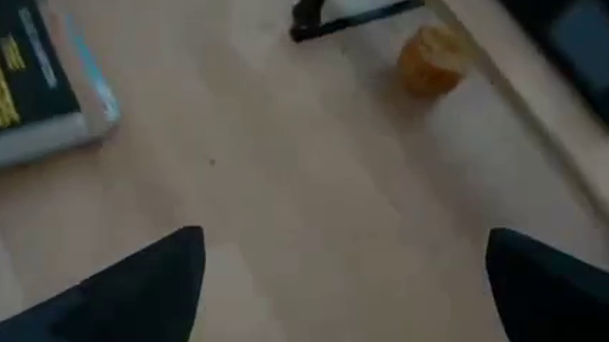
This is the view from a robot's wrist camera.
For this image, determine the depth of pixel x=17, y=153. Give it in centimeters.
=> About 28.9cm.
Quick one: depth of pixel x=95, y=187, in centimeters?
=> About 32.1cm.
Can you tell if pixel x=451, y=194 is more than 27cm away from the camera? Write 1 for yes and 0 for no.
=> 1
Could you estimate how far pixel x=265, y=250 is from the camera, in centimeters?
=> About 33.8cm.
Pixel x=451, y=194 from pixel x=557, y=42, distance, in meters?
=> About 0.163m.
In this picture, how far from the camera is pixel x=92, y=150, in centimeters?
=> About 33.3cm.
